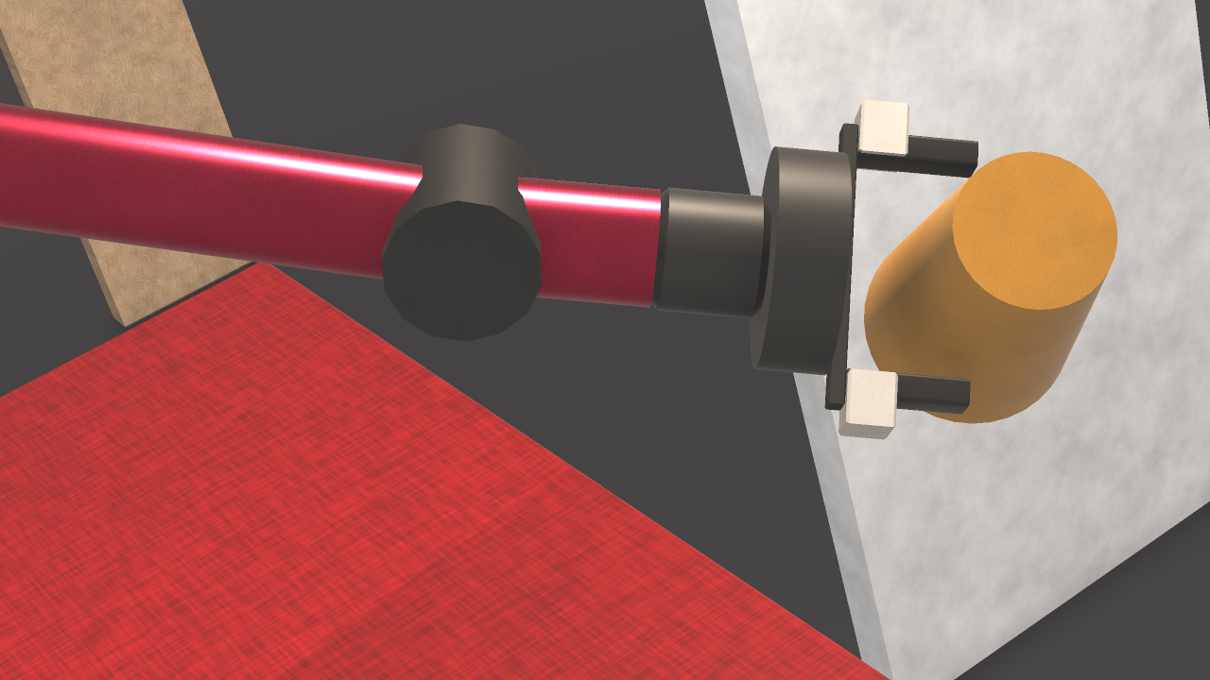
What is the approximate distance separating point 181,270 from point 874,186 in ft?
5.92

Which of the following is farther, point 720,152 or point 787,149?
point 720,152

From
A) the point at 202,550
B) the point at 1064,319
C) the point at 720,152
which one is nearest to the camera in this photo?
the point at 1064,319

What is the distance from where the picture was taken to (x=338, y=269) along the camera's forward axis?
0.81 meters

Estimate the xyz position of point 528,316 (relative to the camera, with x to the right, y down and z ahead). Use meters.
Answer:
(-0.115, -0.035, 3.399)

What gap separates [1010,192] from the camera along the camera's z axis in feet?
2.54

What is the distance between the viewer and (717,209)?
80.5 cm

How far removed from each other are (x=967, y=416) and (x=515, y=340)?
98.53 inches

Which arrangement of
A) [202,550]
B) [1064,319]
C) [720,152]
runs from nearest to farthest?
1. [1064,319]
2. [202,550]
3. [720,152]

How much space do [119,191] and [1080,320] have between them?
0.34 meters

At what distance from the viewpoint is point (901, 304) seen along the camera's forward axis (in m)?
0.83

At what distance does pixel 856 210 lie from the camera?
7.148ft

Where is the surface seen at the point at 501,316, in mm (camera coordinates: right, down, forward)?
(-37, -8, 802)

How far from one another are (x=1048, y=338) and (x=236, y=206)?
11.36 inches

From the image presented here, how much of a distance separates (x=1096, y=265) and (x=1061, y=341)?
4.4 centimetres

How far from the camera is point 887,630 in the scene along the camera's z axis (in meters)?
2.40

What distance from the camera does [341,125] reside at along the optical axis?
416.8 centimetres

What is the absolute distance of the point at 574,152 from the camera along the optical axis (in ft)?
12.58

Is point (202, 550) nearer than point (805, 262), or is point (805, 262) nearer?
point (805, 262)

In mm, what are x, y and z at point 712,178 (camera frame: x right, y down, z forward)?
(173, -261, 3632)

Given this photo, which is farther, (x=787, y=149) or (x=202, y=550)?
(x=202, y=550)

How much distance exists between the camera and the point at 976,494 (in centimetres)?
240.7

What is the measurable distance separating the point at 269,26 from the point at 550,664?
3597mm
